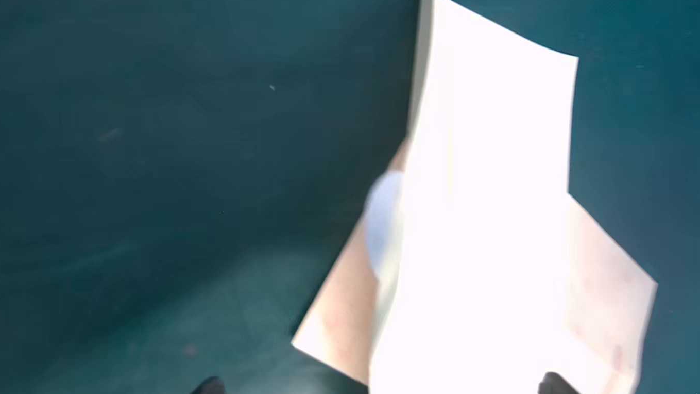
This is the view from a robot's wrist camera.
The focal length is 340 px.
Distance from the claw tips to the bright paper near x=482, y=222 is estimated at 10 cm.
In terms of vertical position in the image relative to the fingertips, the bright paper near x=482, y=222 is further up.
